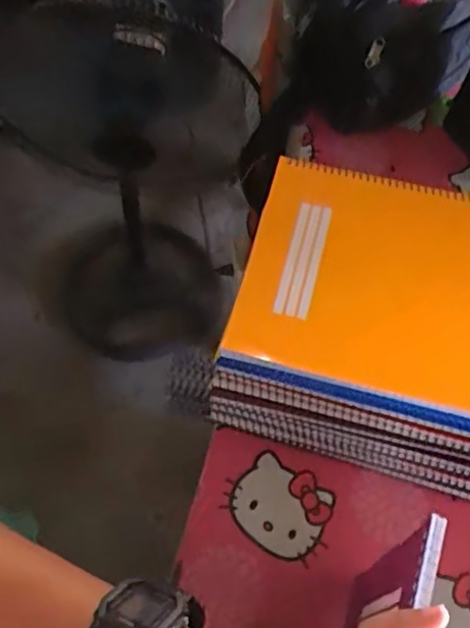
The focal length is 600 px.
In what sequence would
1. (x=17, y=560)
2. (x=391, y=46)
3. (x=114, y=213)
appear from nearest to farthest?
(x=17, y=560) → (x=391, y=46) → (x=114, y=213)

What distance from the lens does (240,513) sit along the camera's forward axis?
493mm

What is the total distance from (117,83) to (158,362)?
26.08 inches

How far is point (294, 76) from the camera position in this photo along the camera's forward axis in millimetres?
734

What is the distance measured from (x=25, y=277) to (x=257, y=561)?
1.418 m

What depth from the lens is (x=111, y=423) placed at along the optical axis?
4.863 feet

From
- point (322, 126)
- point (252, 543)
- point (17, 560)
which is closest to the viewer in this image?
point (17, 560)

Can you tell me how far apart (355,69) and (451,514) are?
45.8cm

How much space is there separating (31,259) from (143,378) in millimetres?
529

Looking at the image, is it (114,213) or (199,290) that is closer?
(199,290)

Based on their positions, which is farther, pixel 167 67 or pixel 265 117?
pixel 167 67

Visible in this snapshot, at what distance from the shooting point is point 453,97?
2.307 feet

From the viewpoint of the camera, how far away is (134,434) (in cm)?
147.5

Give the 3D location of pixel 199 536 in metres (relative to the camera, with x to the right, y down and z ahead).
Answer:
(-0.028, 0.178, 0.480)

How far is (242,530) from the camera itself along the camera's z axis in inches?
19.19

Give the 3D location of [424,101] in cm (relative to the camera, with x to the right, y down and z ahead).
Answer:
(21.9, -24.5, 69.9)

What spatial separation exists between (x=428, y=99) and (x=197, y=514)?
526 millimetres

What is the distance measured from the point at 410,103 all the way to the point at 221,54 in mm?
330

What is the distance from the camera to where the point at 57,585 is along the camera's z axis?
1.019 feet

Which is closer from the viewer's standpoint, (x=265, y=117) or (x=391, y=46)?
(x=391, y=46)

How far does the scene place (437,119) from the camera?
2.347ft

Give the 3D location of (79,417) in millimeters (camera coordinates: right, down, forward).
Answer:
(-384, 258, 1500)

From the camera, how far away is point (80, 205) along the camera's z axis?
5.197ft
